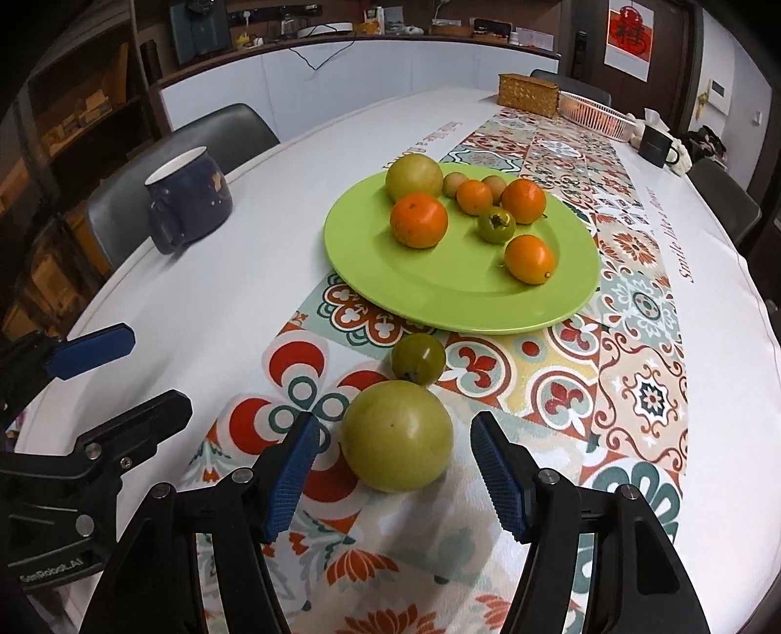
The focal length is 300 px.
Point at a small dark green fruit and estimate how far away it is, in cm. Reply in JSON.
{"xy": [418, 358], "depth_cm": 14.4}
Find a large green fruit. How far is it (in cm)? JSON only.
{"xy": [397, 435], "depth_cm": 10.4}
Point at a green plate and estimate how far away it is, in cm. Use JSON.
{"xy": [459, 297], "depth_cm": 17.7}
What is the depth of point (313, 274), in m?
0.212
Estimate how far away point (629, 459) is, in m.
0.123
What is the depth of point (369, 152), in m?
0.349
